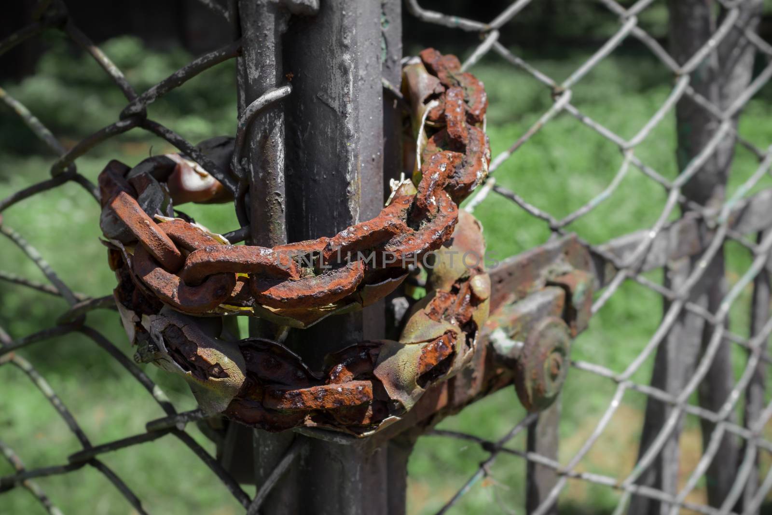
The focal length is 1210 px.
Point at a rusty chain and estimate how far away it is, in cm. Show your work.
Pixel: (309, 274)
Edges: (127, 329), (475, 221)
Size in the image = √((475 − 127)² + (329 − 221)²) = 364 px
Real size ≈ 14.0 cm
Depth = focal length × real size / size in the image = 1210 × 14.0 / 364 = 46.5 cm
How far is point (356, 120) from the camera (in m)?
0.49
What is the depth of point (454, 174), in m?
0.48
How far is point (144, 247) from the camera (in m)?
0.44
